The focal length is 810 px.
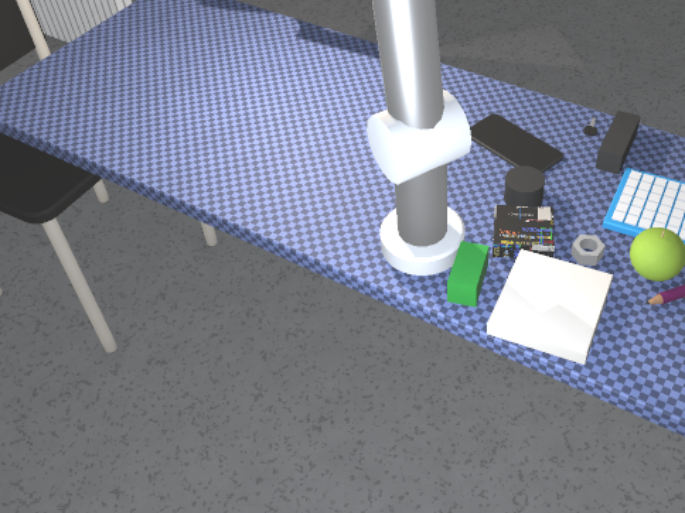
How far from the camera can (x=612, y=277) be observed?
104.1cm

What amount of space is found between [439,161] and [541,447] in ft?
3.037

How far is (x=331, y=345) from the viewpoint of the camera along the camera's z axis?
192.7cm

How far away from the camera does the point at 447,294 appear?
41.76 inches

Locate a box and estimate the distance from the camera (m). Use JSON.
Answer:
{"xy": [551, 305], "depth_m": 1.020}

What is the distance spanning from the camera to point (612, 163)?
1.194 metres

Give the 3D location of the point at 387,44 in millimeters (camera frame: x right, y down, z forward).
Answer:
(49, -236, 889)

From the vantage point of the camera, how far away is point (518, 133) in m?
1.279

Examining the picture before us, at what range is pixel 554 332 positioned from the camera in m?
0.991

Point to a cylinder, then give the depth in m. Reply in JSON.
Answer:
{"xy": [524, 187], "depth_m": 1.147}

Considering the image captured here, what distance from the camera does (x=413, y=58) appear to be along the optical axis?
890mm

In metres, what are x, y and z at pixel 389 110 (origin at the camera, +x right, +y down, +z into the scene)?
(0.056, -0.174, 0.958)

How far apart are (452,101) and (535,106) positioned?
418 mm

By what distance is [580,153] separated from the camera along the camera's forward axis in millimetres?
1245

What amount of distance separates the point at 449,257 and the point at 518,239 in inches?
3.95

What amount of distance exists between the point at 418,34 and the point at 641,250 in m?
0.417
